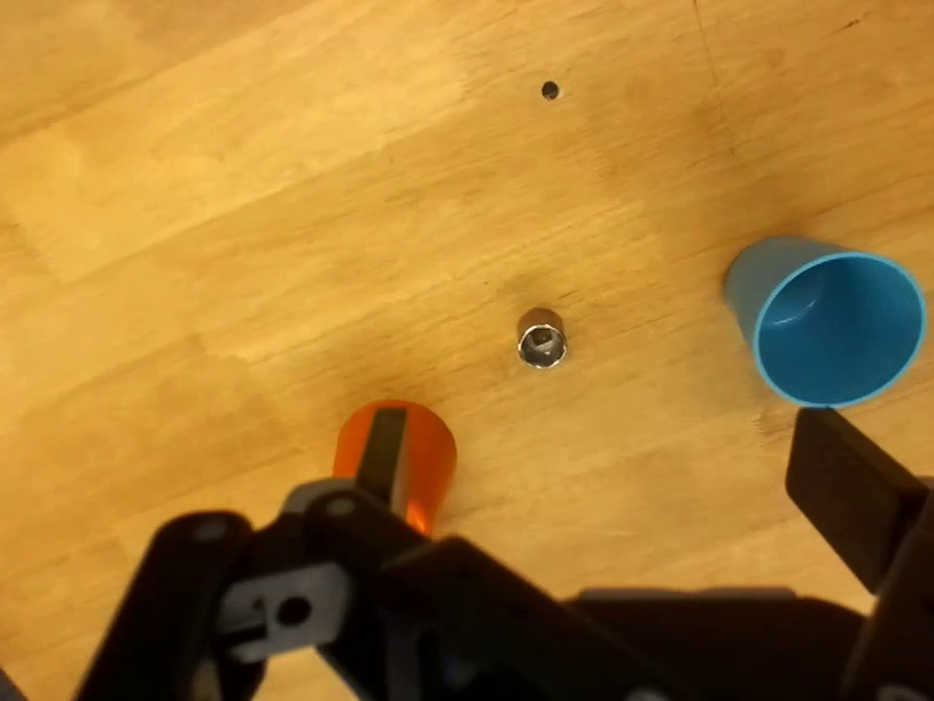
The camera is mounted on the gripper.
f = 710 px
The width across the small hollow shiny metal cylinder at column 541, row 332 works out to 2.7 cm.
